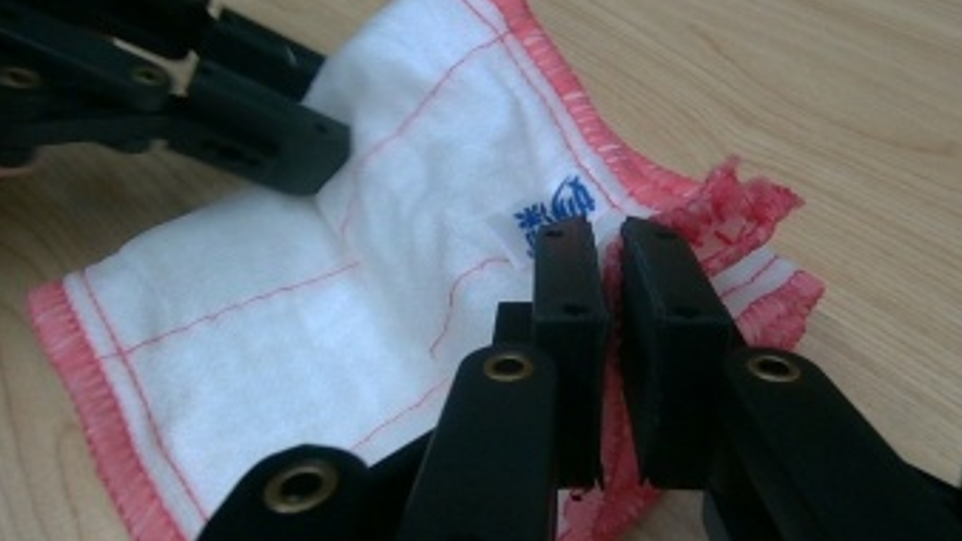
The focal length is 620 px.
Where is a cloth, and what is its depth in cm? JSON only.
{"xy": [268, 331], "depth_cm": 14.0}
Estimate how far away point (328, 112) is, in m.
0.157
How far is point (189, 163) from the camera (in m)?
0.199
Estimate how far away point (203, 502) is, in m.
0.109
